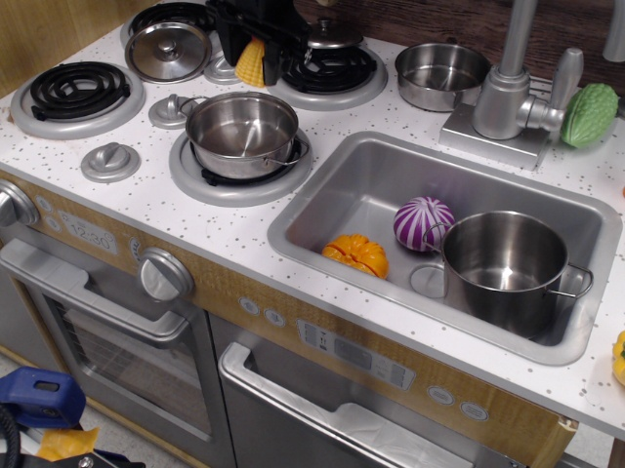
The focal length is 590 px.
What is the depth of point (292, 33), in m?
0.461
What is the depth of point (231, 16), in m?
0.488
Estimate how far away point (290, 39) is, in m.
0.476
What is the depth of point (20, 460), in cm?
26.3
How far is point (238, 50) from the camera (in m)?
0.525
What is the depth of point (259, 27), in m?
0.484
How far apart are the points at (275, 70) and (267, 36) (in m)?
0.028
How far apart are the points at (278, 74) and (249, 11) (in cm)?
5.7
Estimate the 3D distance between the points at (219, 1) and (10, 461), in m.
0.380
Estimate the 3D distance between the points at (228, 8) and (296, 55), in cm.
6.9
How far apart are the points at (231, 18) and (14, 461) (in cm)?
36.3
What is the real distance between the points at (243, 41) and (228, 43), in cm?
2.3
